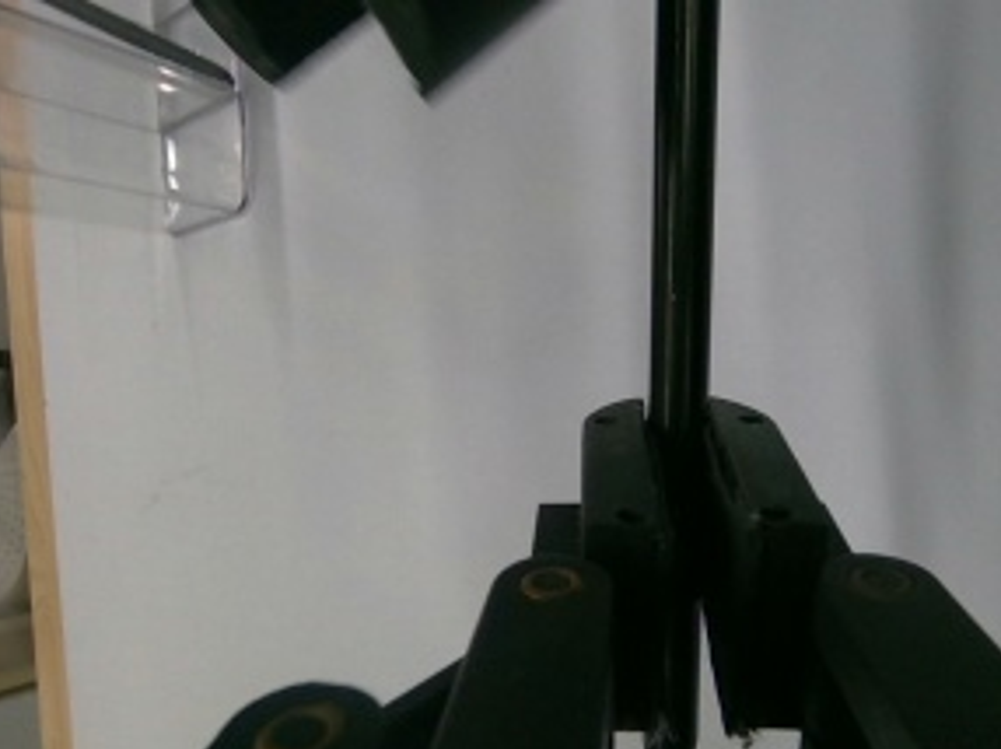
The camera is 166 mm above the work surface.
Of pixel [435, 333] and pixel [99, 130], pixel [435, 333] is lower.
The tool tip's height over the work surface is 66 mm.
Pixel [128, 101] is 42 mm above the work surface.
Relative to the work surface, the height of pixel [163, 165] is 31 mm.
